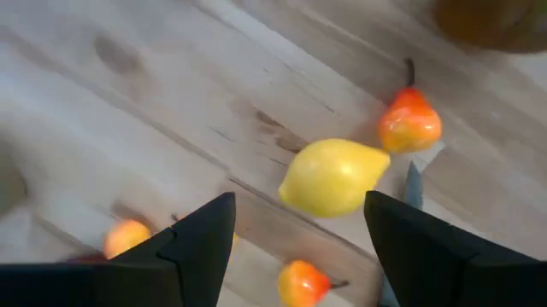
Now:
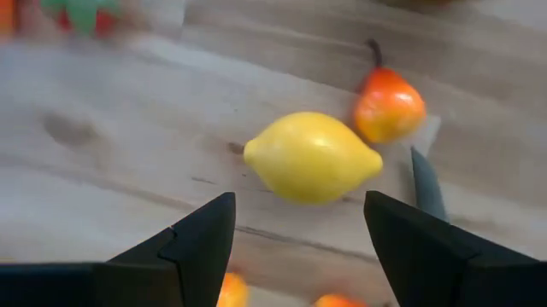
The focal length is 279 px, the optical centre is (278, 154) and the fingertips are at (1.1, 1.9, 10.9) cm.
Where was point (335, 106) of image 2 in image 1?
[362, 109]
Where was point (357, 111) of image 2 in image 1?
[380, 119]
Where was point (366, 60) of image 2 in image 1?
[399, 76]
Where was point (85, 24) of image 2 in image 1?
out of view
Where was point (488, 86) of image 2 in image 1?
[495, 131]
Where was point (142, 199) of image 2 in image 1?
[164, 135]
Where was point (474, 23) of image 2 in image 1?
[504, 74]
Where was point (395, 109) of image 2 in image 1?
[414, 129]
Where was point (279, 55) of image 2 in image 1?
[326, 48]
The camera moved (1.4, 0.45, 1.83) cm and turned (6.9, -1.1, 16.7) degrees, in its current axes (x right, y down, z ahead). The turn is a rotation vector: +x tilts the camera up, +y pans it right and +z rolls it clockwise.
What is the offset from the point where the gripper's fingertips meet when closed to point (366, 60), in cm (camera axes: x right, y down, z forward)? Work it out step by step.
Same point in image 1: (399, 76)
Lens distortion: small
With the camera's turn undone = (399, 76) rotated by (-6.9, 1.1, -16.7) degrees = (379, 79)
Parallax in y = 79 - 60 = 19 px
Pixels from centre = 79 - 154 = -75 px
Depth = (focal length * move down - pixels from centre * move ahead) / parallax = (279 * 0.45 - (-75) * 1.83) / 19 = (125.55 - (-137.25)) / 19 = 262.8 / 19 = 13.8 cm
Right of the camera = (x - centre x) * depth / focal length = (366 - 278) * 13.8 / 279 = 4.4 cm
Down from the camera = (y - centre y) * depth / focal length = (60 - 154) * 13.8 / 279 = -4.6 cm
Offset = (right, down, depth) - fingertips = (4.4, -4.6, 13.8) - (1.1, 1.9, 10.9) = (3.3, -6.5, 2.9) cm
Would closing now pinch that exact spot? no
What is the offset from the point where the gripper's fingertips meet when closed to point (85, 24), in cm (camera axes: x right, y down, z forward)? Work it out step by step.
Same point in image 1: out of view, so can't triangulate
Depth by eye ≈ 12.8 cm
Right of the camera ≈ -9.0 cm
Down from the camera ≈ -6.1 cm
Offset = (right, down, depth) - fingertips = (-9.0, -6.1, 12.8) - (1.1, 1.9, 10.9) = (-10.1, -8.0, 1.9) cm
Would closing now pinch that exact spot? no
